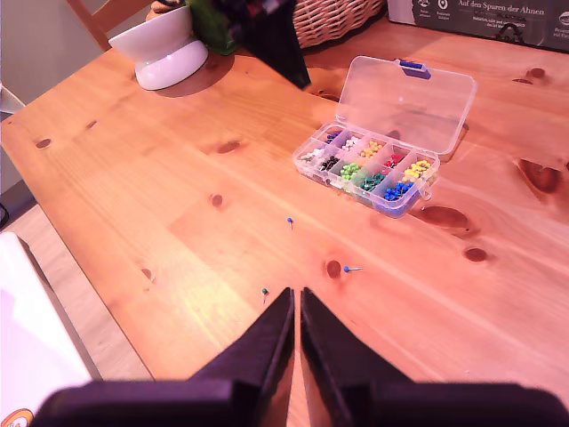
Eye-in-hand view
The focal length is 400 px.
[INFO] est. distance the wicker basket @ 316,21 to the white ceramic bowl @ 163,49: 23.2 centimetres.
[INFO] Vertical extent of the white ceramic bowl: 8.9 centimetres.
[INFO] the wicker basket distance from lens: 51.0 centimetres.
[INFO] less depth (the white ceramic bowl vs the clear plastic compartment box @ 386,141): The clear plastic compartment box.
